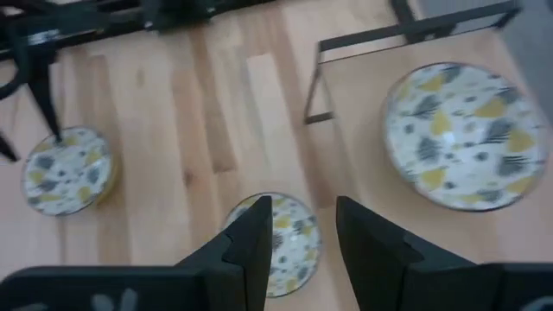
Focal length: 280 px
depth check: the point at (x=369, y=173) vs the point at (x=353, y=215), which is farther
=> The point at (x=369, y=173) is farther.
The point at (x=540, y=208) or the point at (x=379, y=266), which one's closer?
=> The point at (x=379, y=266) sits closer.
Report the depth value at the point at (x=430, y=58). A rough figure will do.
=> 29 centimetres, roughly.
